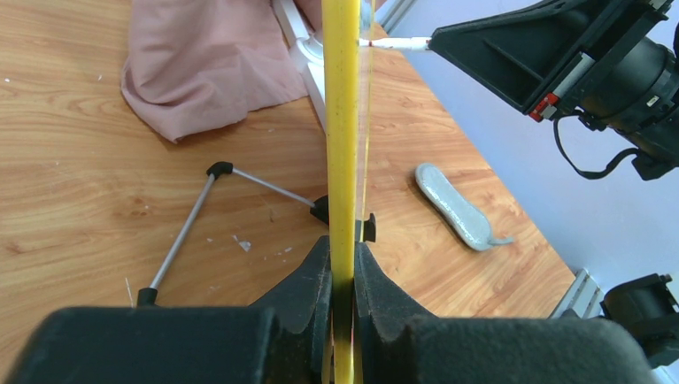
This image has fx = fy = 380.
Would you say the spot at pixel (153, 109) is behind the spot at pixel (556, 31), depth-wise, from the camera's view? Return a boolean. True
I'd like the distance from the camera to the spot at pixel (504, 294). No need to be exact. Approximately 0.51 m
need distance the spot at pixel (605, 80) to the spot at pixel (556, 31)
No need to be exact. Approximately 0.05 m
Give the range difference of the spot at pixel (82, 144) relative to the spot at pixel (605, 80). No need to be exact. Approximately 0.04 m
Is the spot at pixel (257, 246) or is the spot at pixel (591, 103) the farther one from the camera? The spot at pixel (257, 246)
